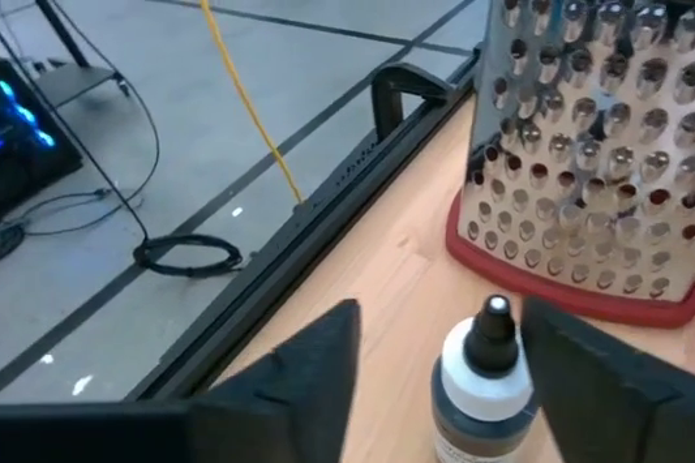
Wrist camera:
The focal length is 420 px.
Q1. Suppose you skip the tiny bottle seen at x=485, y=382 except when it is nearer the camera than the steel box grater seen at x=604, y=145. Do you skip the tiny bottle seen at x=485, y=382?
A1. No

Q2. If the photo were flipped upside down, which of the steel box grater seen at x=604, y=145 or the tiny bottle seen at x=485, y=382 would end up nearer the bottom edge?
A2. The steel box grater

Q3. In image pixels, stepping by dx = x of the steel box grater seen at x=604, y=145 minus x of the tiny bottle seen at x=485, y=382 moves you which way, right or left?
A3. Right

Q4. Is the list [the tiny bottle seen at x=485, y=382, the steel box grater seen at x=604, y=145] already sorted by image x from largest to smallest, with x growing rightward?
A4. No

